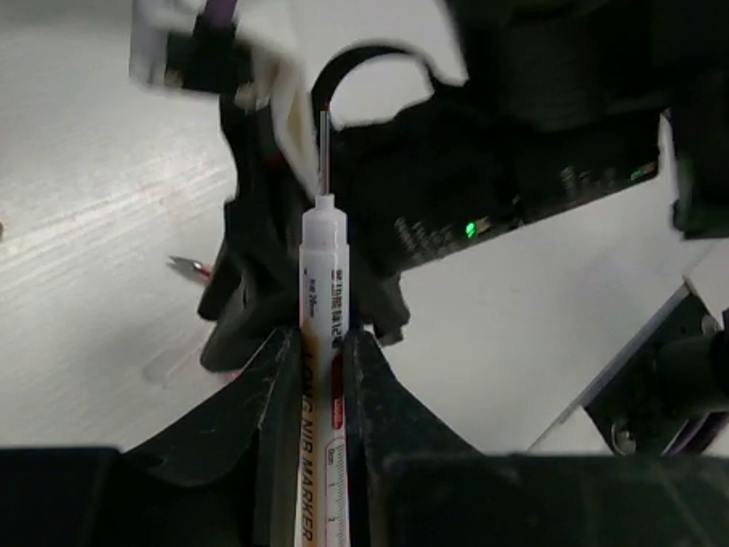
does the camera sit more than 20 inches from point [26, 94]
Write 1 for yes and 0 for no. 0
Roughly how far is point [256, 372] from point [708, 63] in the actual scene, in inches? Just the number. 5.7
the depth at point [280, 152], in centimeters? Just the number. 19.4
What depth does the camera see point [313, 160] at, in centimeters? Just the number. 19.0
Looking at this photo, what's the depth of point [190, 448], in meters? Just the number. 0.078
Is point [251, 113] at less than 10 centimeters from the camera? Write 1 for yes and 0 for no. 0
